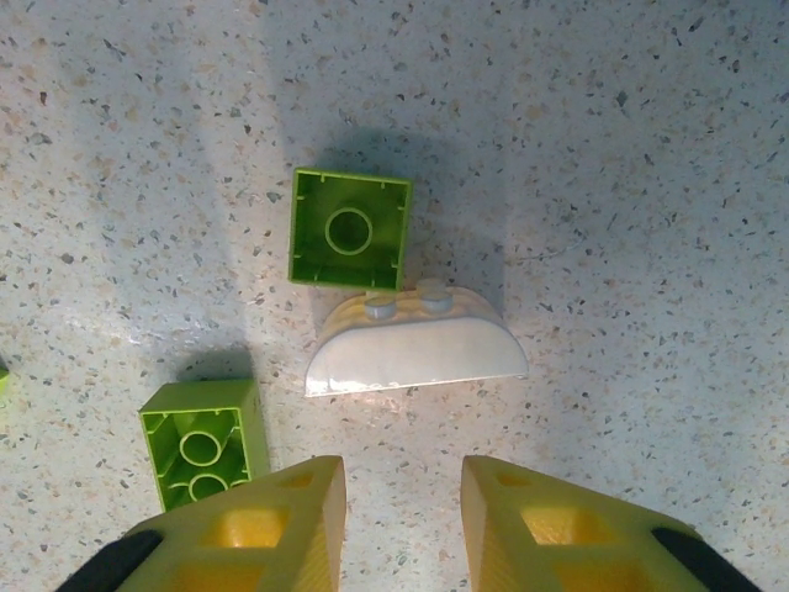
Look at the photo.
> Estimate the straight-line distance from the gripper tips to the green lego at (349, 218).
around 75 millimeters
